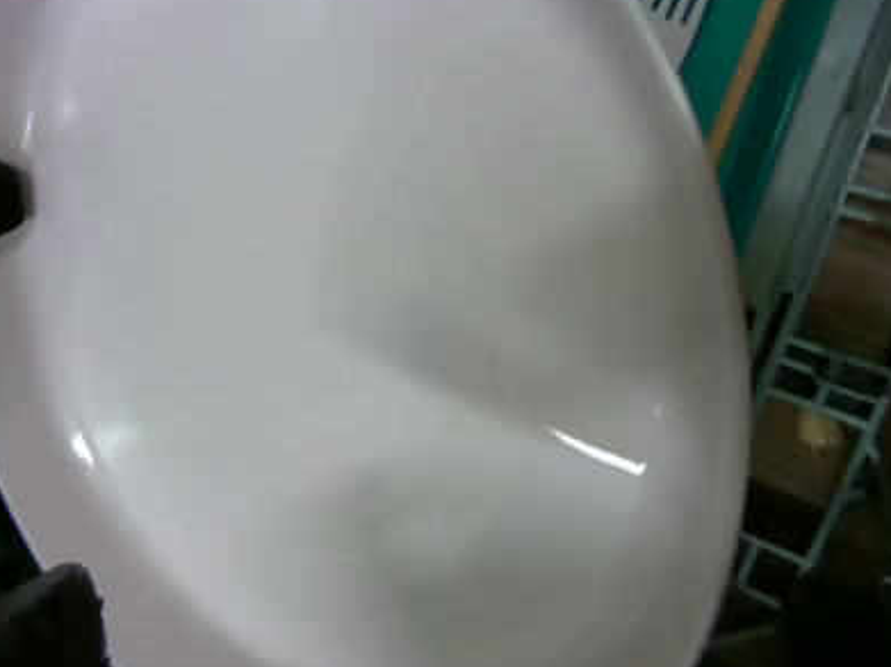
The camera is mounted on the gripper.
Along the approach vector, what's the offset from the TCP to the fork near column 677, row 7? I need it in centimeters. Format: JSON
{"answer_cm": 21.5}

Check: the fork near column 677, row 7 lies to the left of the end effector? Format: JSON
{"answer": false}

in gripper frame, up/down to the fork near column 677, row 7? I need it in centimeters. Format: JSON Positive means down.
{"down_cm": -6.9}

